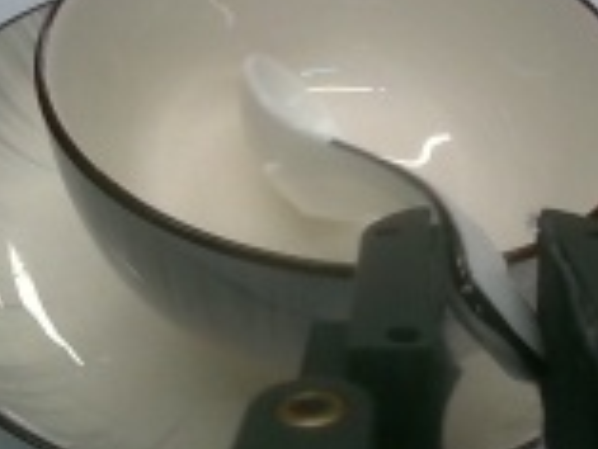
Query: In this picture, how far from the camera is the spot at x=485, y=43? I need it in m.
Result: 0.191
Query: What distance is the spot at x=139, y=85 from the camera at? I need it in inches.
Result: 6.9
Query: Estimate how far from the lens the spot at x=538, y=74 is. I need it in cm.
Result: 18.2
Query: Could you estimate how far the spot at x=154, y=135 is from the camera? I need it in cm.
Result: 17.6
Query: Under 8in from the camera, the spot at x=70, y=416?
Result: Yes.
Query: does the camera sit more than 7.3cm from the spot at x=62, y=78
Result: Yes.
